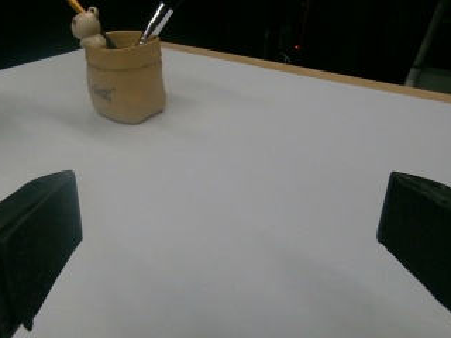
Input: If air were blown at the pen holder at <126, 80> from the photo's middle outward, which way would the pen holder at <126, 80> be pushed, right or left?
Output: Left
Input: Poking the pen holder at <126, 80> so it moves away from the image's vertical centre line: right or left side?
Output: Right
